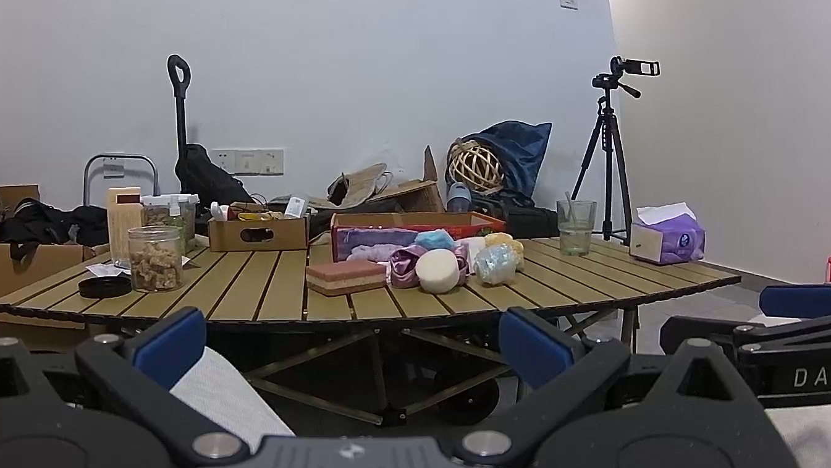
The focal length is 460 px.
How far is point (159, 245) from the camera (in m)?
0.65
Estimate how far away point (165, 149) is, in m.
1.55
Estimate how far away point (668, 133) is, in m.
2.41
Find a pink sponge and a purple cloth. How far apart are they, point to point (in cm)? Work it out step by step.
Pink sponge: pixel (347, 278), depth ~ 66.0 cm
Purple cloth: pixel (403, 266), depth ~ 67.2 cm
Difference in the image plane ~ 8.3 cm
Depth difference = 67.2 - 66.0 = 1.2 cm
Distance = sqrt(difference in the image plane**2 + depth difference**2) = sqrt(8.3**2 + 1.2**2) = 8.4 cm
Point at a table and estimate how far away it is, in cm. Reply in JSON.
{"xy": [259, 277], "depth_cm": 74.1}
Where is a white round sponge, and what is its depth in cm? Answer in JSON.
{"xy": [440, 271], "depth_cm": 62.7}
